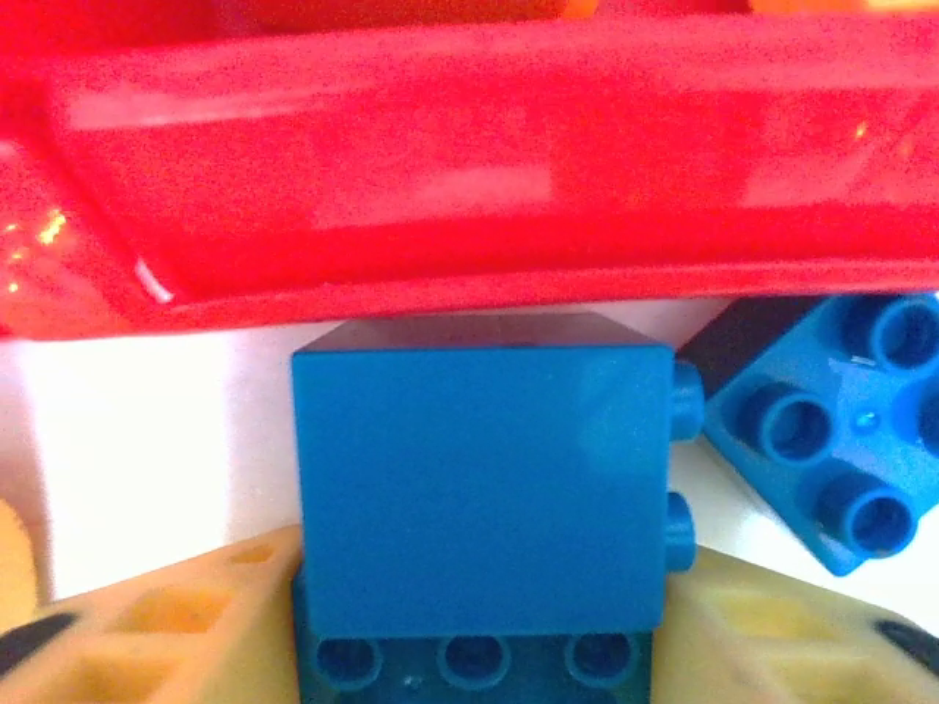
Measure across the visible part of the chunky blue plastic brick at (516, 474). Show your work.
Actual size ≈ 3.8 cm
Endpoints: (300, 478), (668, 472)
Size in the image = √((668 - 300)² + (478 - 472)²) = 368 px
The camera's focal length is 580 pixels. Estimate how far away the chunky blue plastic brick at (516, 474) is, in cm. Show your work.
Depth = focal length · actual size / size in the image = 580 · 3.8 / 368 = 6.0 cm
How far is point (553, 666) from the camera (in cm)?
7.2
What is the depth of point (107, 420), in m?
0.090
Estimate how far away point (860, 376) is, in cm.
7.0
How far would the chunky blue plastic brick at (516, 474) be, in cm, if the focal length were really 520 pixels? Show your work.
Depth = focal length · actual size / size in the image = 520 · 3.8 / 368 = 5.4 cm
